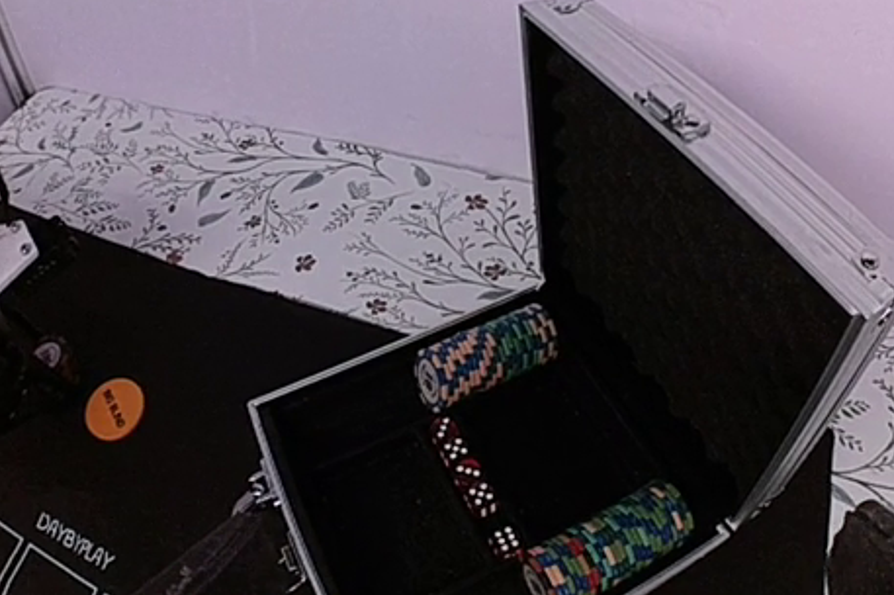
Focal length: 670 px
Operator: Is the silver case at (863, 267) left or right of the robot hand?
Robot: Right.
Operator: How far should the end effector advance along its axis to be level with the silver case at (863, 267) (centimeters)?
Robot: 9.5 centimetres.
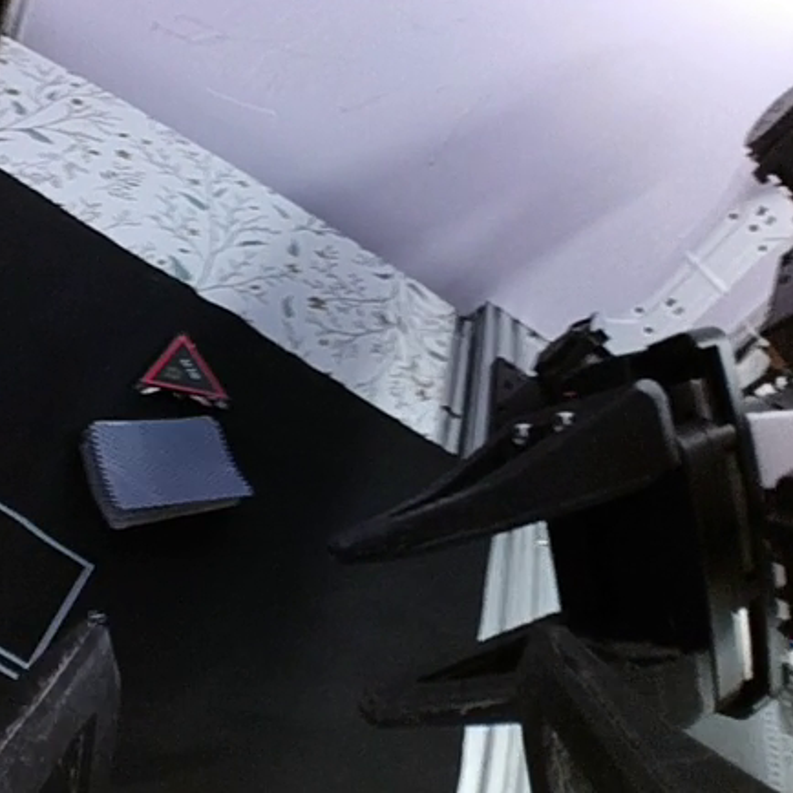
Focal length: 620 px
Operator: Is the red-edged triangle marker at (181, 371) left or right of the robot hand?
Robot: Left.
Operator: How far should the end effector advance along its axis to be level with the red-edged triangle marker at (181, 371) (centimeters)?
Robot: 31.5 centimetres.
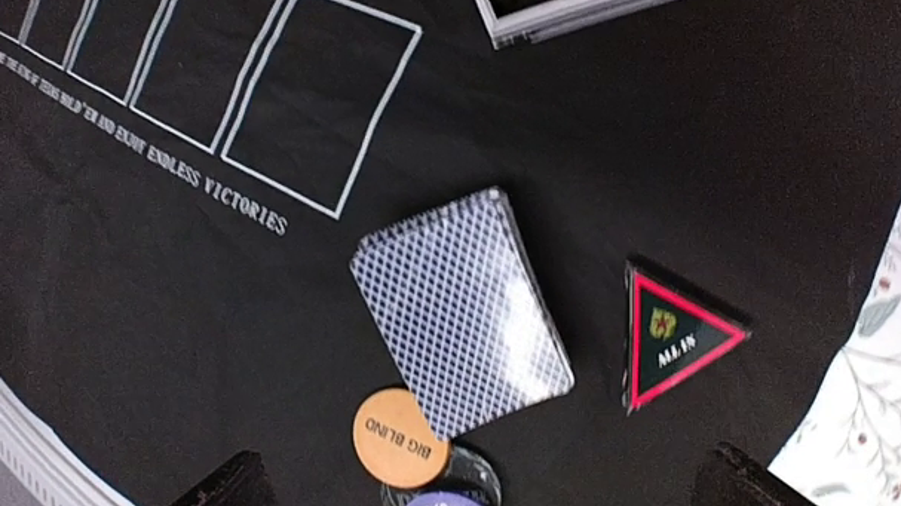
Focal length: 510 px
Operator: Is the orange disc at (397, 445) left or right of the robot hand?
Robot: Left.
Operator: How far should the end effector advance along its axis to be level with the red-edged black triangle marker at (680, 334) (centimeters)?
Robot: 10.1 centimetres.
